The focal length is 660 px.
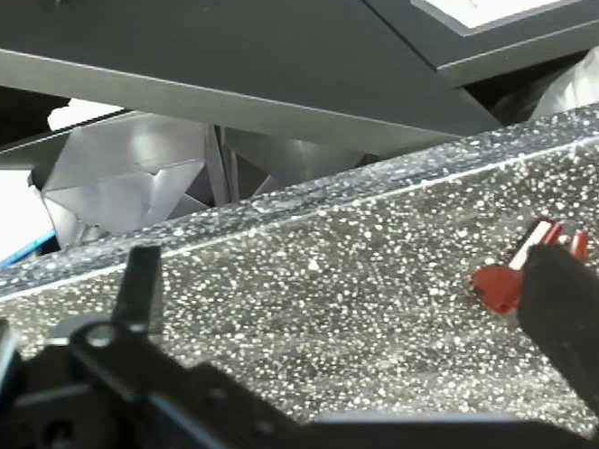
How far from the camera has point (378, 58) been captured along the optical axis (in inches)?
19.14

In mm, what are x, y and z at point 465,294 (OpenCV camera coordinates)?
(89, 38, 373)

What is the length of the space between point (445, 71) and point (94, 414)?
0.452m

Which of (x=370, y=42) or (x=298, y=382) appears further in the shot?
(x=370, y=42)

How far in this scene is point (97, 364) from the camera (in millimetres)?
108

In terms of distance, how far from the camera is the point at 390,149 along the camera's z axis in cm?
37.4

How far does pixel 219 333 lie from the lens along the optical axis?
36.9cm

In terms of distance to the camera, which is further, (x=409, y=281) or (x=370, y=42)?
(x=370, y=42)

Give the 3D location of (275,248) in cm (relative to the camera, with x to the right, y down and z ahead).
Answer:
(-1.3, 1.3, 34.8)

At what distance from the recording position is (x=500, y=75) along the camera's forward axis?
0.548 m

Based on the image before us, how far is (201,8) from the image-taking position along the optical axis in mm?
494

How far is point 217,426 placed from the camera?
0.288 feet

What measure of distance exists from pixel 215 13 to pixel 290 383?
27.4cm

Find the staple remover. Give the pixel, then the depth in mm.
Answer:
(499, 288), 368 mm

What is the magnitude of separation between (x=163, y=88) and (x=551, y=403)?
0.294 meters

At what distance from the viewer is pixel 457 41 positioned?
54.5 centimetres

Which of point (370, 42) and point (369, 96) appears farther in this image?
point (370, 42)

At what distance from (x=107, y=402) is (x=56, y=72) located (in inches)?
10.68
